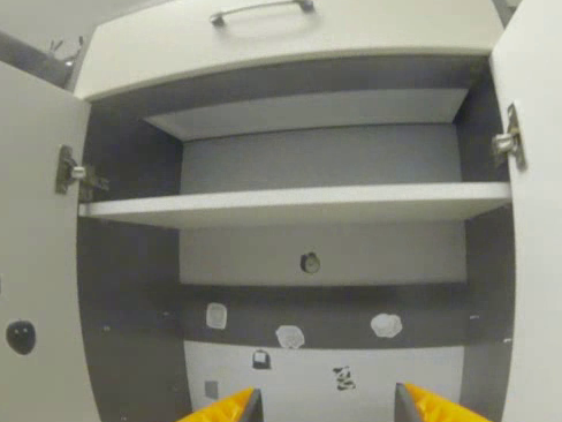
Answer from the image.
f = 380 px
### Is it the case that the point at x=118, y=314 is closer to the camera than the point at x=549, y=417?
no

### Is it the case that the point at x=390, y=25 is closer to the camera than the point at x=464, y=321?
yes

### Is it the case that the point at x=136, y=291 is closer to the camera than the point at x=217, y=398?
yes

### need distance the point at x=136, y=291 to the point at x=118, y=314
No need to be exact. Tell me briefly.
Looks like 6 cm.

### please estimate depth for the point at x=455, y=6
No need to be exact. Answer in a sentence.
That's 31 cm.

### I want to know how far the point at x=390, y=25 is from the point at x=549, y=417. No need to be exact. Tell me briefly.
Straight line: 41 cm.

